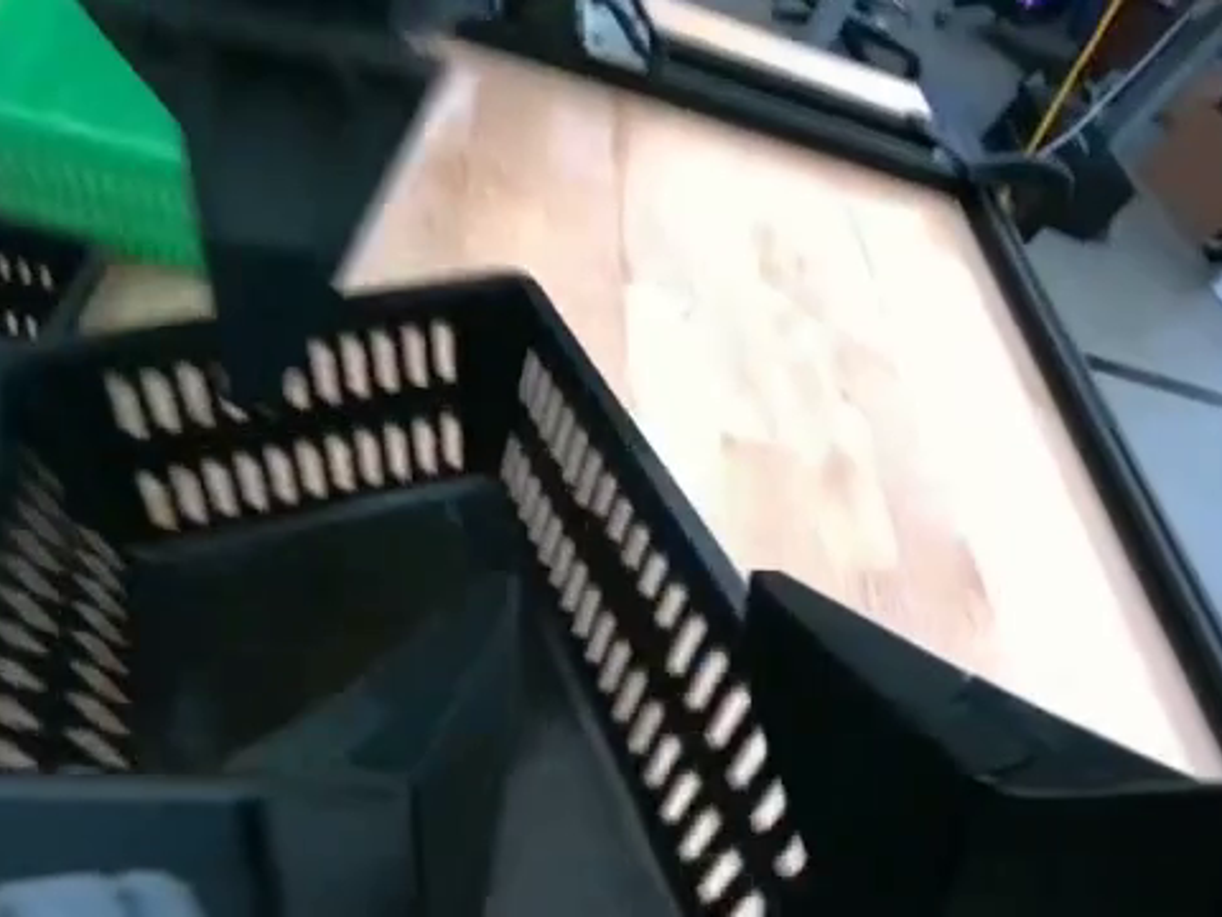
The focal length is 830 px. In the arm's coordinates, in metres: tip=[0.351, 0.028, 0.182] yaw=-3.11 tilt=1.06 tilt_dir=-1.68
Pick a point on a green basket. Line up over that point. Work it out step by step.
Green basket: at (57, 128)
Going straight down, the gripper lands at: (424, 903)
Error right in the image: about -0.171 m
Error up in the image: about 0.227 m
Image right, in the arm's axes = (cos(yaw), sin(yaw)) = (cos(-3.11), sin(-3.11)) = (-1.000, -0.032)
Image up, in the arm's axes = (-sin(yaw), cos(yaw)) = (0.032, -1.000)
Move = error right * image right + error up * image up = -0.171 * (-1.000, -0.032) + 0.227 * (0.032, -1.000) = (0.178, -0.222) m
Goal = tip + move = (0.351, 0.028) + (0.178, -0.222) = (0.529, -0.194) m
Length of the move = sqrt(0.178^2 + (-0.222)^2) = 0.285 m
Lined up to begin with (within 0.02 m)? 0.285 >= 0.02, so no
